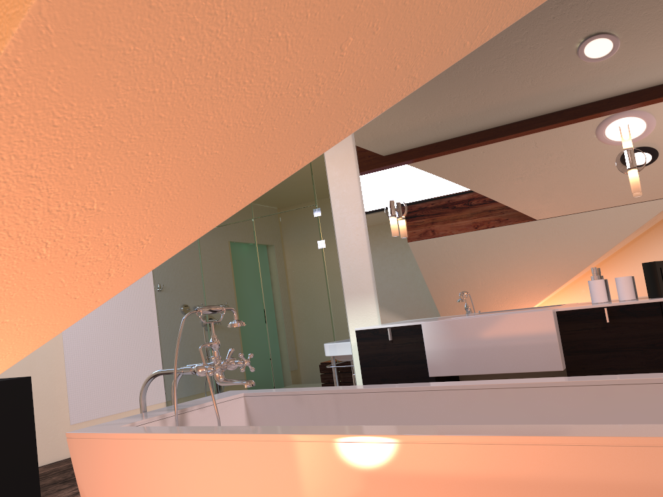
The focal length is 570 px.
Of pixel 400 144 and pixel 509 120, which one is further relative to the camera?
pixel 400 144

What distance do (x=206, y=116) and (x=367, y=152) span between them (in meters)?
2.89

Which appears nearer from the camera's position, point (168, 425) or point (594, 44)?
point (168, 425)

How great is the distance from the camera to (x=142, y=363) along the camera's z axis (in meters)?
5.60

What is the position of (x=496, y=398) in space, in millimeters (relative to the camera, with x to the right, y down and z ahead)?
(532, 411, 1846)

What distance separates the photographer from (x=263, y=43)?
640 mm

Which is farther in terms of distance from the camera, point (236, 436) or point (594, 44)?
point (594, 44)

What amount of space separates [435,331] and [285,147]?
6.87 feet

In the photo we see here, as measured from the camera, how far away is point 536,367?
2.55 meters

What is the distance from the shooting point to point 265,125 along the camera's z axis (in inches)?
30.0

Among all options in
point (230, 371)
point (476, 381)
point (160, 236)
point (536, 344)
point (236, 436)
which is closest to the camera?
point (160, 236)

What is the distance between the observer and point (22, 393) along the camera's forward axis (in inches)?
134

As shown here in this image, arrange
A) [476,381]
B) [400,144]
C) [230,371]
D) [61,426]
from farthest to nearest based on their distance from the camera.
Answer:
1. [230,371]
2. [61,426]
3. [400,144]
4. [476,381]

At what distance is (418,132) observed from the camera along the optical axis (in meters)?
3.34

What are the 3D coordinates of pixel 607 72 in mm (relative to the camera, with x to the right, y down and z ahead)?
(1374, -989, 2854)

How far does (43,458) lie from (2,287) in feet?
15.0

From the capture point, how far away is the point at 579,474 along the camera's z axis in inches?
42.5

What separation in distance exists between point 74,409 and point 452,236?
11.9 feet

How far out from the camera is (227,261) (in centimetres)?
538

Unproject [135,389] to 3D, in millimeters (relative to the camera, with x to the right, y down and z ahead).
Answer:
(-1870, 1132, 5478)

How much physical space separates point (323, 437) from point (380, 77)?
86 cm

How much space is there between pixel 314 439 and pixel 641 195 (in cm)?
219

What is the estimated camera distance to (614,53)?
112 inches
